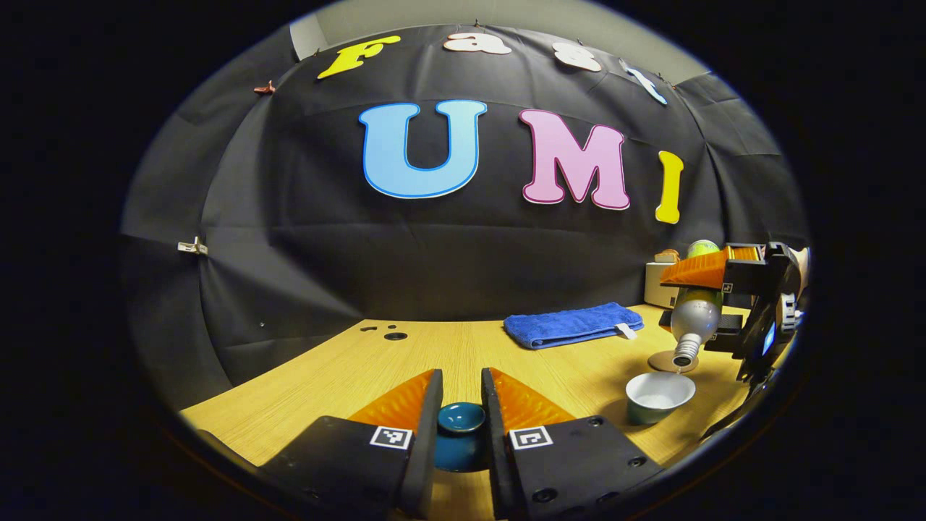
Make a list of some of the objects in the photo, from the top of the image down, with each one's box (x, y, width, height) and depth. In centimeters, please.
1. blue letter U: [359, 100, 128, 98], 49.5 cm
2. pink letter M: [519, 109, 110, 101], 50.8 cm
3. blue towel: [504, 302, 140, 48], 46.0 cm

